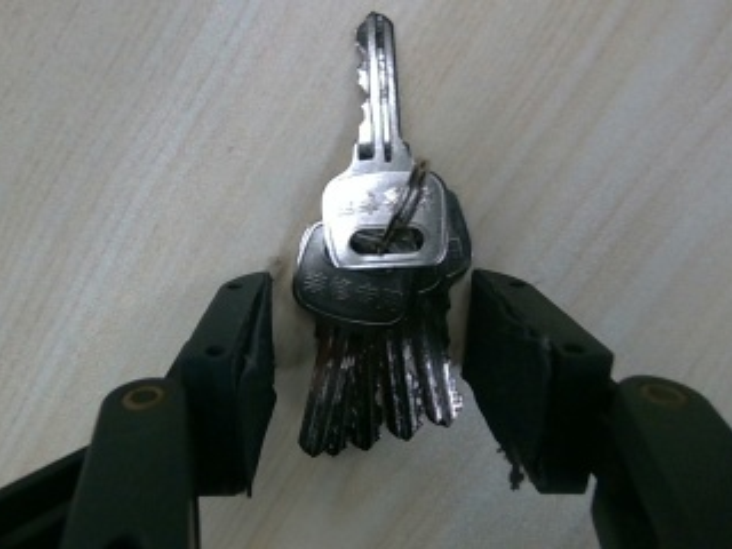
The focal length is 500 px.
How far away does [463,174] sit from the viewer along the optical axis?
10.8 cm

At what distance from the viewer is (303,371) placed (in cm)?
11.1

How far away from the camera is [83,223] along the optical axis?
0.103 meters

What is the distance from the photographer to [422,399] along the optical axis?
11.1cm

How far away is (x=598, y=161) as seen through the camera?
0.109 meters

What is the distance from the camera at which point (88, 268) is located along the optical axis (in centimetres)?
10.4

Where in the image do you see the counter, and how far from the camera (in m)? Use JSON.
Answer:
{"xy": [56, 172], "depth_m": 0.101}

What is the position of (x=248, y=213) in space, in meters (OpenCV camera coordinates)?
(-0.025, -0.013, 0.105)

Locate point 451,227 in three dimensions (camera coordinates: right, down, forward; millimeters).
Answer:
(18, -10, 104)

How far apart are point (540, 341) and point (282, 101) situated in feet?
0.227

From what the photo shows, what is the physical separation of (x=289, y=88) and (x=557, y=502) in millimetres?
112

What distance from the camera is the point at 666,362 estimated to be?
0.117 meters

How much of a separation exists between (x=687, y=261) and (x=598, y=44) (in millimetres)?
51

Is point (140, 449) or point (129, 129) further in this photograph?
point (129, 129)

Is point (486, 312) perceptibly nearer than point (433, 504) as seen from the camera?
Yes

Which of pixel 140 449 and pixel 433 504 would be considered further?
pixel 433 504

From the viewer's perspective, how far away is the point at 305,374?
0.366 ft

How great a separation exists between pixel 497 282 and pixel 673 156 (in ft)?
0.174
